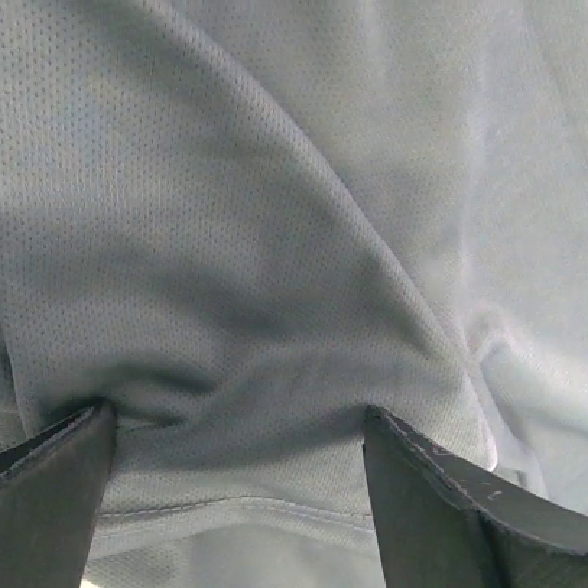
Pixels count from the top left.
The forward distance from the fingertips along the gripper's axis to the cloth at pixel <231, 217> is 2.2 centimeters.
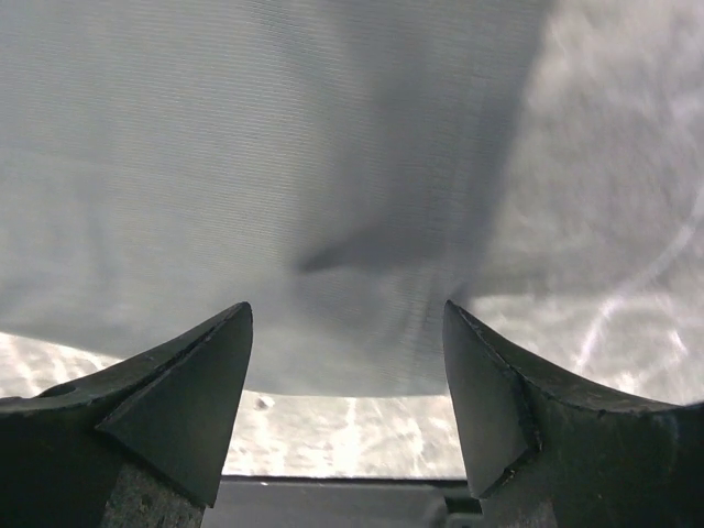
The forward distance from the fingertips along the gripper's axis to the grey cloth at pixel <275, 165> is 3.5 centimeters.
